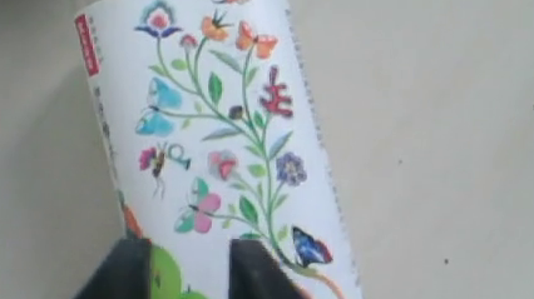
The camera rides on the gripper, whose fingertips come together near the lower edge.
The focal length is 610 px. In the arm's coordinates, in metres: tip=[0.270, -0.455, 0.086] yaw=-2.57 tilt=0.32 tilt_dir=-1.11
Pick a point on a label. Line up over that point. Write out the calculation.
Label: pixel (218, 155)
Where the gripper would land: (190, 238)
Error right in the image ≈ 0.008 m
Error up in the image ≈ 0.021 m
Image right, in the arm's axes = (cos(yaw), sin(yaw)) = (cos(-2.57), sin(-2.57)) = (-0.841, -0.541)
Image up, in the arm's axes = (-sin(yaw), cos(yaw)) = (0.541, -0.841)
Move = error right × image right + error up × image up = 0.008 × (-0.841, -0.541) + 0.021 × (0.541, -0.841) = (0.005, -0.022) m
Target = tip + move = (0.270, -0.455) + (0.005, -0.022) = (0.275, -0.477) m
Distance to move = √(0.005² + (-0.022)²) = 0.023 m
Already lined up (within 0.02 m)? 0.023 ≥ 0.02, so no
